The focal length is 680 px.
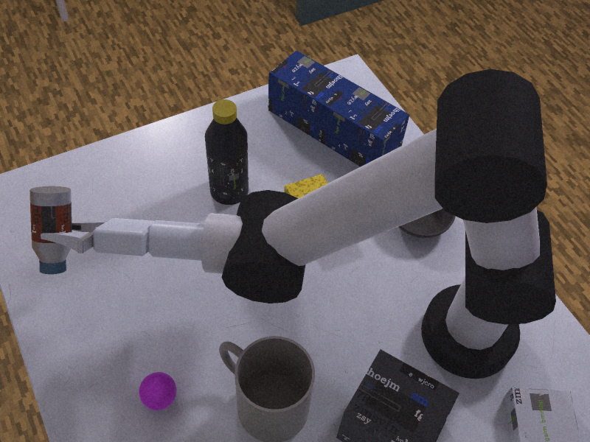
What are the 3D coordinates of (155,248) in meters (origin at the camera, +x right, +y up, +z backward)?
(-0.157, -0.031, -0.770)

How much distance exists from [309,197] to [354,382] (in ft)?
0.85

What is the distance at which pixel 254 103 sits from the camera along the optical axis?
3.555 feet

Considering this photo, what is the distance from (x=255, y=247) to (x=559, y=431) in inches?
15.90

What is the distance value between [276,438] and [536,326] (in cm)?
36.6

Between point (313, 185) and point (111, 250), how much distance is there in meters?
0.31

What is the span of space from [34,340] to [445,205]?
1.777 ft

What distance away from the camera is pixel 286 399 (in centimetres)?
80.5

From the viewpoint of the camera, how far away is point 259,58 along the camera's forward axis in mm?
2410

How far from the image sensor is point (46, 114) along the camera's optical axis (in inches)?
87.25

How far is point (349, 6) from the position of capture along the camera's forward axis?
8.401 ft

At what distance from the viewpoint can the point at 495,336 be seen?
31.29 inches

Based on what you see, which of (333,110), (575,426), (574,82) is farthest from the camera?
(574,82)

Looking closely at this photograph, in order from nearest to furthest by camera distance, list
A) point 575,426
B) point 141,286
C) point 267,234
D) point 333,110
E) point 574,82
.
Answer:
point 267,234, point 575,426, point 141,286, point 333,110, point 574,82

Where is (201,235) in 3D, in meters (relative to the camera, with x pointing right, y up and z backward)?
(-0.104, -0.016, -0.764)

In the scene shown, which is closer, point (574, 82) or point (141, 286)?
point (141, 286)

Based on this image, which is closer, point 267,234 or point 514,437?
point 267,234

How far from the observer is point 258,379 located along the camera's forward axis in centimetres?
81.8

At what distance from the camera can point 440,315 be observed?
843 millimetres

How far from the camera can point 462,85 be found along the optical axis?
0.58 m

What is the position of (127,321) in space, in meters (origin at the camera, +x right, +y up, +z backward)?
(-0.210, -0.126, -0.858)

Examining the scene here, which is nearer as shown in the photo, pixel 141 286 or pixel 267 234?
pixel 267 234

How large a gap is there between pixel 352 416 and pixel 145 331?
0.29 meters
